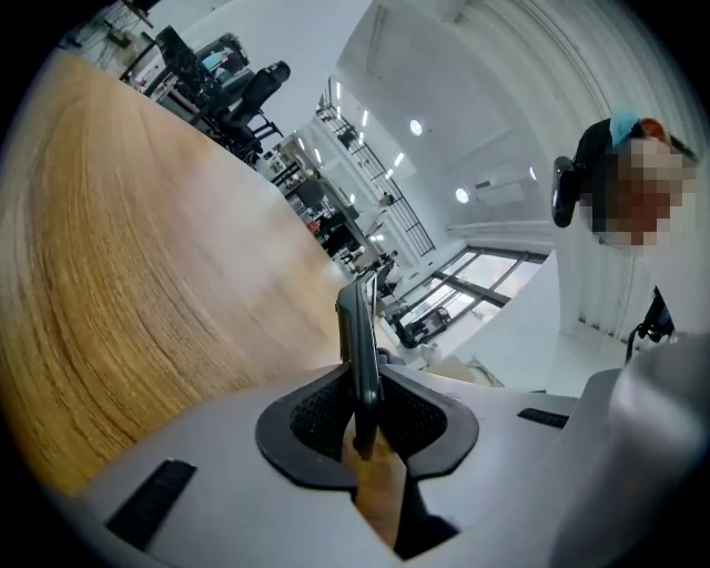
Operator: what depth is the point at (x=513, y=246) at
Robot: around 12.0 feet
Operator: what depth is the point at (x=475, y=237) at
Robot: around 16.1 feet
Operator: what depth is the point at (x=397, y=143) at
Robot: around 16.3 feet
